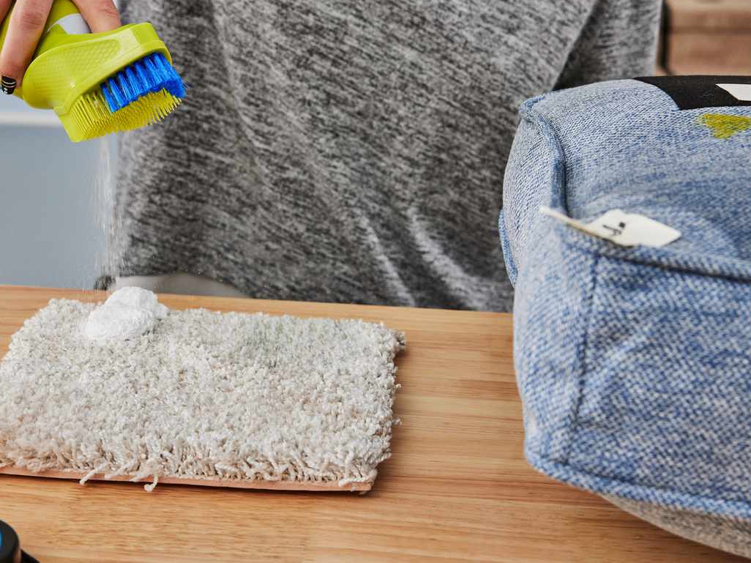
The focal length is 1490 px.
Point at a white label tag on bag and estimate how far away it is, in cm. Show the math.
Position in the image: (621, 228)
Edge pixels: (538, 211), (680, 237)
Size in the image = sqrt((680 - 538)^2 + (237 - 211)^2) = 144 px
Actual size: about 7.2 cm
Depth = focal length * actual size / size in the image = 1490 * 7.2 / 144 = 74.5 cm
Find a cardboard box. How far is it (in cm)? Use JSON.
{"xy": [716, 34], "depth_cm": 329.9}
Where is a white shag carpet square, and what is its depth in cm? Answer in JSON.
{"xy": [187, 402], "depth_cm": 93.9}
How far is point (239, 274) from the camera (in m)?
1.450
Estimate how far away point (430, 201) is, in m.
1.429
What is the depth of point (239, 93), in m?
1.404
